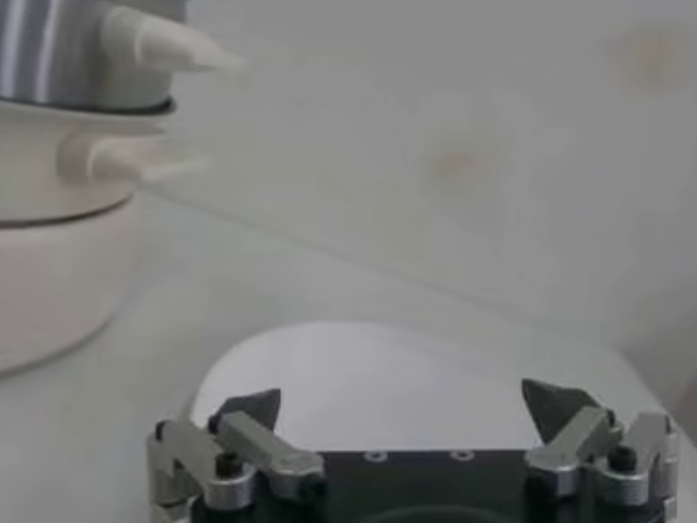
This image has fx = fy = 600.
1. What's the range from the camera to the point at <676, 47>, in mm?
597 mm
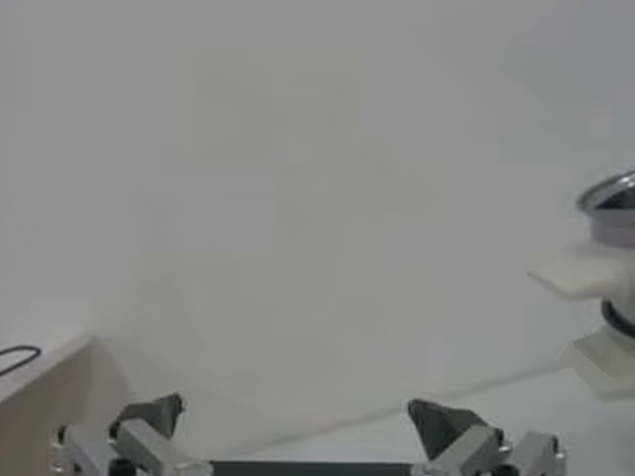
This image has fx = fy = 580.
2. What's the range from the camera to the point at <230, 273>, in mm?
685 mm
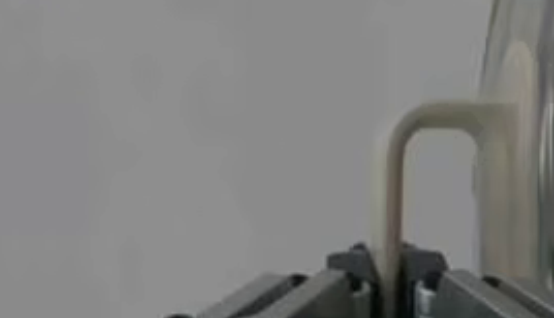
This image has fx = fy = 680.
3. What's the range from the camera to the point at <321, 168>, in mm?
513 mm
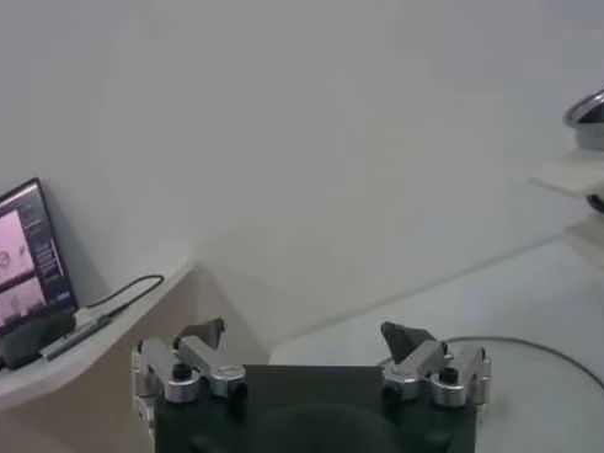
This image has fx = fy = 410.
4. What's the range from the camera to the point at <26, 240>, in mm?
711 mm
